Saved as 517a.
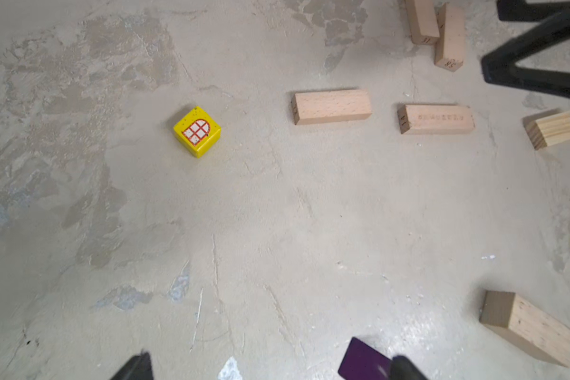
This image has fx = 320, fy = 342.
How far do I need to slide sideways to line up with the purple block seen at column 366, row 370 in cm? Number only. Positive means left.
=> -7.5
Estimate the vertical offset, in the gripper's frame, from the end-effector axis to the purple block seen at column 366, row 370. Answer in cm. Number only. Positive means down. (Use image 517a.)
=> 15.7
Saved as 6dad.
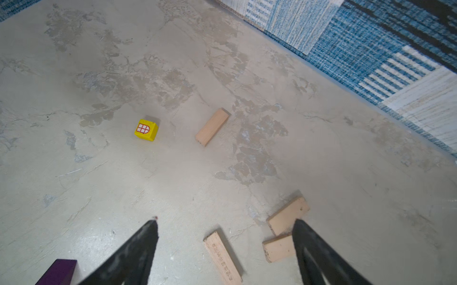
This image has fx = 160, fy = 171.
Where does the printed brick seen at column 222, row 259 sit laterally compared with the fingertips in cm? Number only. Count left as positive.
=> 0.3
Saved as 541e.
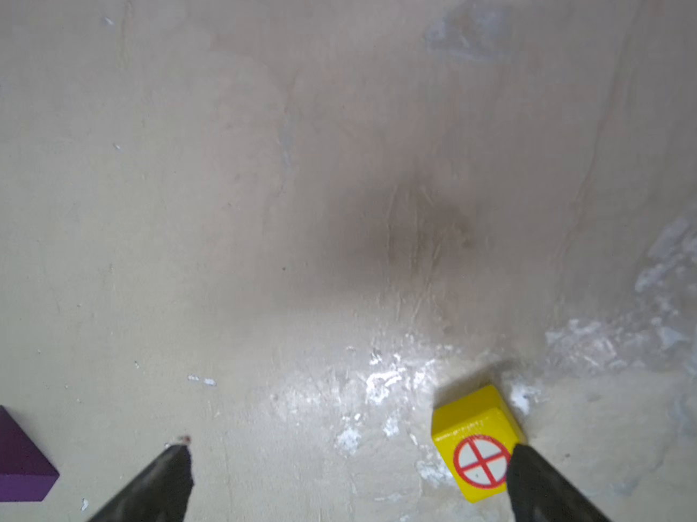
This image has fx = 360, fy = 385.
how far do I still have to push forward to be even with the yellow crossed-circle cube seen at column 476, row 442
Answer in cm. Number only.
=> 3.1
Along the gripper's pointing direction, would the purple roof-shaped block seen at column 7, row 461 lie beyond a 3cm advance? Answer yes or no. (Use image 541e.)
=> Yes
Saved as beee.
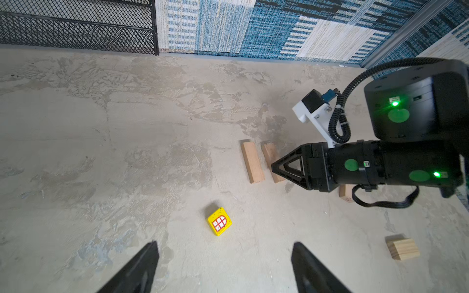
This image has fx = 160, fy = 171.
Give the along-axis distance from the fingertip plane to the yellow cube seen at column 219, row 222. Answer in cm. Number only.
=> 11.1
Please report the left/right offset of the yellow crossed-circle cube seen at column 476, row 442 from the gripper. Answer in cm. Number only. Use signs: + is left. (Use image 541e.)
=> -4.8
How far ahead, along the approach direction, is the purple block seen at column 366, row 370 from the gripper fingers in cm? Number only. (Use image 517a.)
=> 8.8
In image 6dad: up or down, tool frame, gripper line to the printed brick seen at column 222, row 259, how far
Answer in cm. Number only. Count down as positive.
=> 17.2
